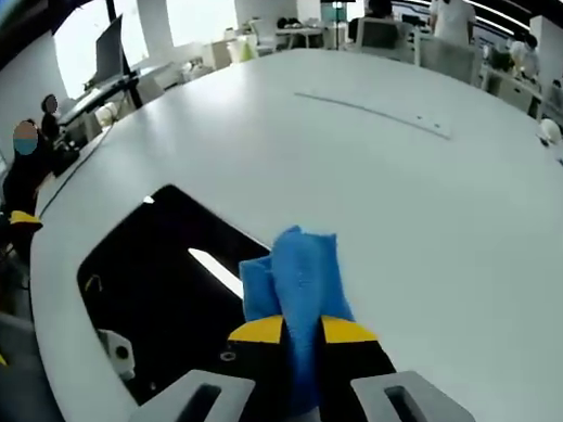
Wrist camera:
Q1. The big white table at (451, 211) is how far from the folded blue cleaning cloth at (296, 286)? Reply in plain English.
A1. I get 173 mm.

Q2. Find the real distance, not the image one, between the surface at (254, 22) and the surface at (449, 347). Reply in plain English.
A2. They're about 4048 mm apart.

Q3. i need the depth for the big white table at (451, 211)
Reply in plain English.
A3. 176 mm, roughly.

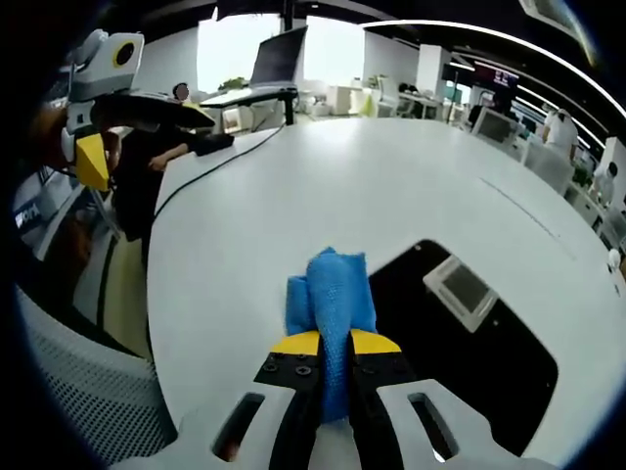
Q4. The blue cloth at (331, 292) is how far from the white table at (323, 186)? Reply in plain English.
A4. I get 185 mm.

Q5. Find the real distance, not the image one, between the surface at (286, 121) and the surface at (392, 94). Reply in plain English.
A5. They're about 3088 mm apart.

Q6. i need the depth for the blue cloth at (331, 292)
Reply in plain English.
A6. 116 mm, roughly.

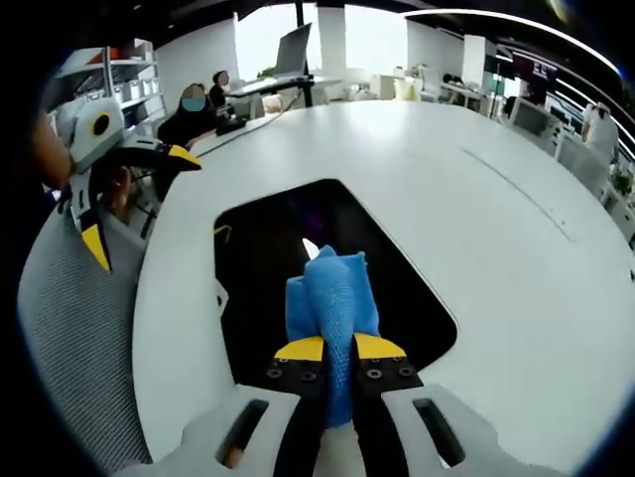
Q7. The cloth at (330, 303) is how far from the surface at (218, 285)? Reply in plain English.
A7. I get 107 mm.

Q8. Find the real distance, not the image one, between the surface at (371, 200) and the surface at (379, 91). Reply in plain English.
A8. They're about 4629 mm apart.

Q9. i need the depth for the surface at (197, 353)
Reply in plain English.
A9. 125 mm, roughly.

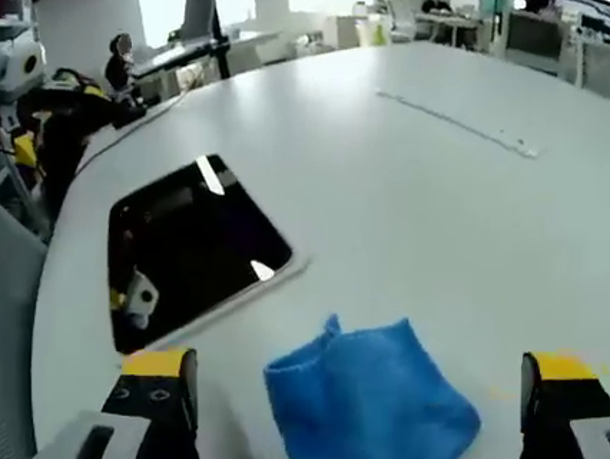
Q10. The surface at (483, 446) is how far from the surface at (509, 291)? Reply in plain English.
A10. I get 105 mm.

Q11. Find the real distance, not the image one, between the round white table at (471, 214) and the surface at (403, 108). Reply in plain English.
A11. They're about 254 mm apart.

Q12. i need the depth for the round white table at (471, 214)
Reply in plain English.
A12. 226 mm, roughly.

